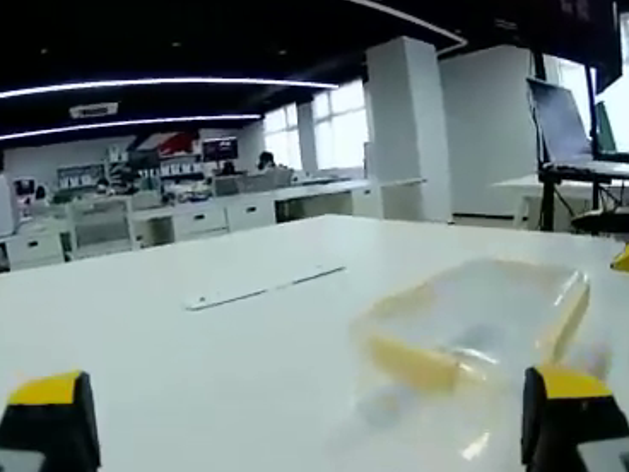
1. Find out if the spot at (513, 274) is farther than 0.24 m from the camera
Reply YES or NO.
YES
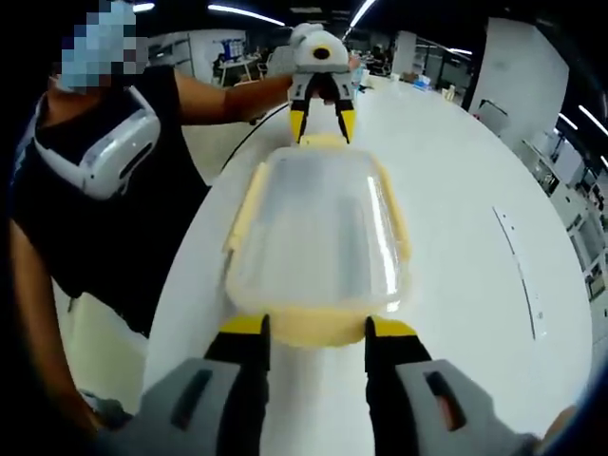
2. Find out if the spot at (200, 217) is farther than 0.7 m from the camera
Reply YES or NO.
NO
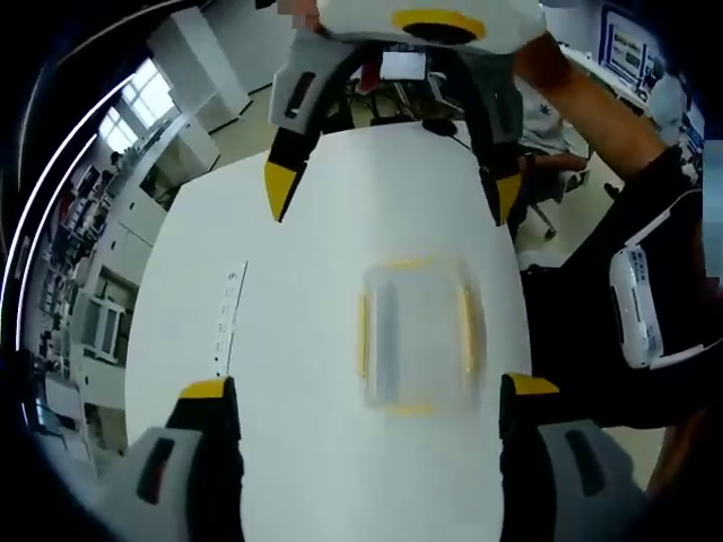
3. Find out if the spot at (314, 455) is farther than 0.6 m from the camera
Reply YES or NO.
NO
